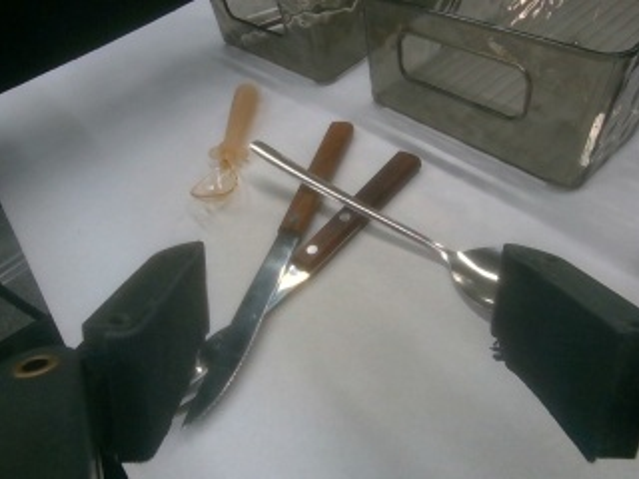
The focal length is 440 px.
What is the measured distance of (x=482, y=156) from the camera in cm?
25.7

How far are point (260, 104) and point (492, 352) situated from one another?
0.244 m

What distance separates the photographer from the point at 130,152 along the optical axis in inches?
12.76

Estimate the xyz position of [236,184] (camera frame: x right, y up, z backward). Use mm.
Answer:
(-54, 35, -280)

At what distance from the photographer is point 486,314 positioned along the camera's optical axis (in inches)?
7.66

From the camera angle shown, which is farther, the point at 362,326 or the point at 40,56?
the point at 40,56

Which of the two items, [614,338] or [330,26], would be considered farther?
[330,26]

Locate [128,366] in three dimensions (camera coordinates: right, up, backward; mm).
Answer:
(-29, -19, -65)

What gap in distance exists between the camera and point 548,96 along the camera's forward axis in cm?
20.1

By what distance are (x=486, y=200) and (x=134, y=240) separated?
0.207 m

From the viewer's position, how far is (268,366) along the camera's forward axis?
0.644ft

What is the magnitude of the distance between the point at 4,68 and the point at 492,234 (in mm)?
1214

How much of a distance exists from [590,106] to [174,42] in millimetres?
385

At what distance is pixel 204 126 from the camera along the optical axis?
0.329m

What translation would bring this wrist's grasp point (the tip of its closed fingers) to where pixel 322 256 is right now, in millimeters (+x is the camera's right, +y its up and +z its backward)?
(-5, -2, -108)

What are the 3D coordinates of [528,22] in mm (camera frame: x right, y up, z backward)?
(162, 168, -338)

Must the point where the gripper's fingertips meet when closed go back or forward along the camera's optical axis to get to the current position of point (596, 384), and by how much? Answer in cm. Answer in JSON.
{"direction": "back", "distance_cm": 4.1}

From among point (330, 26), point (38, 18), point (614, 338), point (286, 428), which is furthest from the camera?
point (38, 18)

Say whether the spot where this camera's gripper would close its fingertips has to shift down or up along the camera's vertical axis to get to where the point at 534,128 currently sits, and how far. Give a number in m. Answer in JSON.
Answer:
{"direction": "up", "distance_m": 0.062}

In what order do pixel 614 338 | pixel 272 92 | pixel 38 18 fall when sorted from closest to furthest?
pixel 614 338
pixel 272 92
pixel 38 18

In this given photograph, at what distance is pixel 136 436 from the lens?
69 millimetres

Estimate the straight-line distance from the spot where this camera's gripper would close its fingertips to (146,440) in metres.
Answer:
0.061

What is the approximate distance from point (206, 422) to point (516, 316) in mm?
143

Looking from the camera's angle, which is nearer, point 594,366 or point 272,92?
point 594,366

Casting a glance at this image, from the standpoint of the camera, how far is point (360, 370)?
0.188m

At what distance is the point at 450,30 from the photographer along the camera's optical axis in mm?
219

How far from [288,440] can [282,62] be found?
29.2cm
